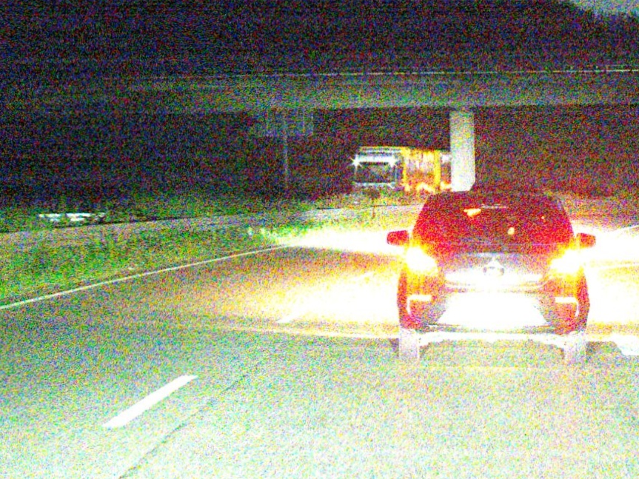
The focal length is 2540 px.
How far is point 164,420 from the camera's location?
16320 mm

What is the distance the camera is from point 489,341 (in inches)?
802

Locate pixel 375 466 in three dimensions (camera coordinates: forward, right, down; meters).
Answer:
(13.73, 0.30, 1.22)

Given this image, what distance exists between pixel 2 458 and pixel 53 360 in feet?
24.9

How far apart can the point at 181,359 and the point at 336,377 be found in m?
2.17

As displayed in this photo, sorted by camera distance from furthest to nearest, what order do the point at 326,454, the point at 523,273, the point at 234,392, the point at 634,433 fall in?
the point at 523,273 → the point at 234,392 → the point at 634,433 → the point at 326,454

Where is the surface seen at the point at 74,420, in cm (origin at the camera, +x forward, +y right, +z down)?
(1612, -154, 113)

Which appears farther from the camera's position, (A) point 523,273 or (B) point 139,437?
(A) point 523,273

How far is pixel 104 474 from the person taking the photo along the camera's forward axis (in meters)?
13.2

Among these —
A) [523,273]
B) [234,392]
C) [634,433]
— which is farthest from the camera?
[523,273]

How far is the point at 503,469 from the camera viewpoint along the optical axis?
535 inches

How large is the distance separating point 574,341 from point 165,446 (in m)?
6.29

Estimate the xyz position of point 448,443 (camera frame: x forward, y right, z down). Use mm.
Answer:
(14865, 756, 1191)

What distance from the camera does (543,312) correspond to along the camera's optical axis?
793 inches

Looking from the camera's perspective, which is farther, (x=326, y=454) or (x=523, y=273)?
(x=523, y=273)

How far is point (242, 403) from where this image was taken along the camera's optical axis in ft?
57.2

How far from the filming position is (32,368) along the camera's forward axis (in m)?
20.4

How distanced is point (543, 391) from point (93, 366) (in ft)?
12.7

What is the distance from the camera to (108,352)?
22513 mm

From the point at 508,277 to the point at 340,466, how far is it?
666 centimetres

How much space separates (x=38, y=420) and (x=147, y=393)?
2077 mm

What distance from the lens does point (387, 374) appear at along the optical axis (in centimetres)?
2023
